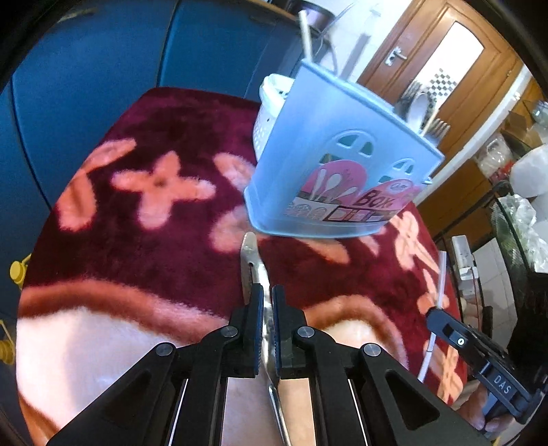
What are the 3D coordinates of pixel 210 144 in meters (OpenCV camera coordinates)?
(-0.071, -0.108, 0.231)

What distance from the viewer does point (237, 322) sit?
8.6 centimetres

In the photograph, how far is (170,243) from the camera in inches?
5.72

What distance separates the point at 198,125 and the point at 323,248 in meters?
0.220

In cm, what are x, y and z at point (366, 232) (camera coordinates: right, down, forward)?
(11.9, -0.3, 24.1)

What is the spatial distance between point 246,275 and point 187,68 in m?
0.609

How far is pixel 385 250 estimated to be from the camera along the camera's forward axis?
0.240 meters

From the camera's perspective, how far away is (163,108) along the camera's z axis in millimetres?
244

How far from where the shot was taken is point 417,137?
4.46 inches

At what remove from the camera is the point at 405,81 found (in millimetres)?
890

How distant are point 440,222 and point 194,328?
4.881ft

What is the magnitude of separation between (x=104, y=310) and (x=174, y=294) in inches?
2.01

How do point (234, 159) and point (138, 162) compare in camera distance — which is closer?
point (138, 162)

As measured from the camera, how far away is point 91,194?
0.137 m

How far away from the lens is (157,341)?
0.103m

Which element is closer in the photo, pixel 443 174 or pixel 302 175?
pixel 302 175

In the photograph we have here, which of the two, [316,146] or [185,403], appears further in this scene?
[316,146]

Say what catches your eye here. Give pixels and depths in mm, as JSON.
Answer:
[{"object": "white perforated basket", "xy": [270, 113], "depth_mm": 185}, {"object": "metal knife", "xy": [251, 260], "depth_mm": 163}]
